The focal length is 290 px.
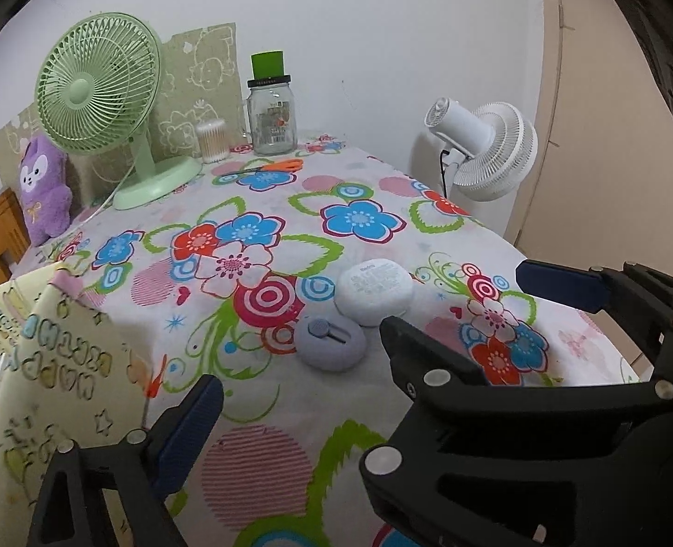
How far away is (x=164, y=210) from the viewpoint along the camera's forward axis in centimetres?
32.6

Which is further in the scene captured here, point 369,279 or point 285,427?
point 369,279

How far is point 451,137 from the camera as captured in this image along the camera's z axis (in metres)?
0.572

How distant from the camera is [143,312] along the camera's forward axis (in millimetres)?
191

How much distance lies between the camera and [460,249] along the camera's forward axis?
241 mm

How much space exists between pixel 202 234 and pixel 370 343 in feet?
0.676

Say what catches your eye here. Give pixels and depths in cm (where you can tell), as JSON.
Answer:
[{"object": "white case", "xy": [373, 293], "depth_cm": 17.4}, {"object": "yellow printed cloth", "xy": [51, 369]}, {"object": "flowered tablecloth", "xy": [255, 461], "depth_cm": 11.5}, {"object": "green fan", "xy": [97, 95]}, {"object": "small lilac case", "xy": [330, 343], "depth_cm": 15.9}, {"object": "purple plush", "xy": [44, 188]}]

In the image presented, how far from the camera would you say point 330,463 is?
11.5 centimetres

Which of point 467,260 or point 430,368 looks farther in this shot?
point 467,260

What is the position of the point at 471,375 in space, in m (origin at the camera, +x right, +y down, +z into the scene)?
(0.035, 0.026, 0.065)

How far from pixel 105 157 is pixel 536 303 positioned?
27.98 inches

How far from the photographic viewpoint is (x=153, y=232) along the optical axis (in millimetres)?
285

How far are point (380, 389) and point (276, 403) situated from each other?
5.7cm

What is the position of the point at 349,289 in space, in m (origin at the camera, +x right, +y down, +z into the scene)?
(0.008, 0.010, 0.179)

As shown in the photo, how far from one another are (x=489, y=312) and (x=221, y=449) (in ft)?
0.640

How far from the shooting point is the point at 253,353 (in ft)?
0.540

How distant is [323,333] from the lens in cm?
16.3

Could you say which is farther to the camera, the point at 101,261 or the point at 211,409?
the point at 101,261
